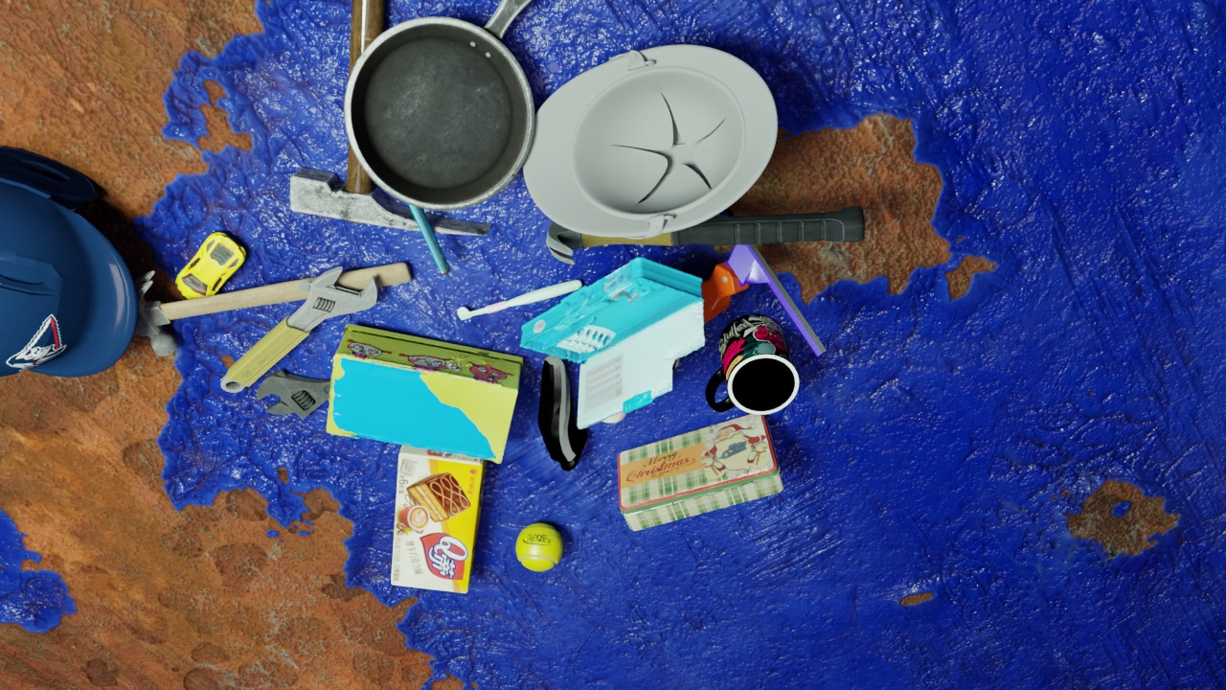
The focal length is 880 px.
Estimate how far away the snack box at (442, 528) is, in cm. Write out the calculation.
Endpoints: (440, 451), (428, 589)
Physical span ≈ 18.6 cm
Apparent span = √((440 - 428)² + (589 - 451)²) = 139 px
Distance = focal length · physical span / apparent span = 880 · 18.6 / 139 = 117.8 cm
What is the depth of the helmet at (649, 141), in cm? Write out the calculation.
Endpoints: (532, 143), (776, 143)
Physical span ≈ 25.4 cm
Apparent span = 776 - 532 = 244 px
Distance = focal length · physical span / apparent span = 880 · 25.4 / 244 = 91.6 cm
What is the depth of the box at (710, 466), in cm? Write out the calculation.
Endpoints: (618, 495), (775, 452)
Physical span ≈ 20.6 cm
Apparent span = √((775 - 618)² + (495 - 452)²) = 163 px
Distance = focal length · physical span / apparent span = 880 · 20.6 / 163 = 111.2 cm
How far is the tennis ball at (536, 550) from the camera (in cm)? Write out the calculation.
Endpoints: (539, 522), (539, 571)
Physical span ≈ 6.8 cm
Apparent span = 571 - 522 = 49 px
Distance = focal length · physical span / apparent span = 880 · 6.8 / 49 = 122.1 cm
